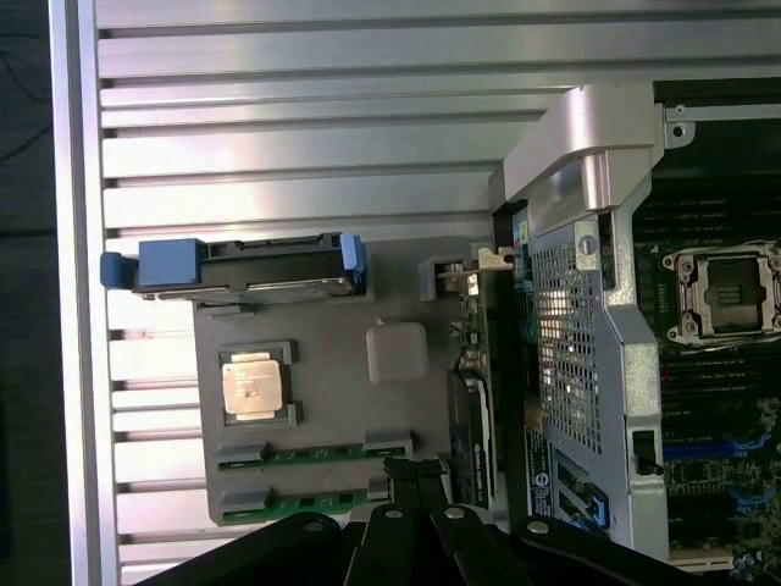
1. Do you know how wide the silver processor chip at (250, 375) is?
4.2 centimeters.
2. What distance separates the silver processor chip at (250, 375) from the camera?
35.5 centimeters.
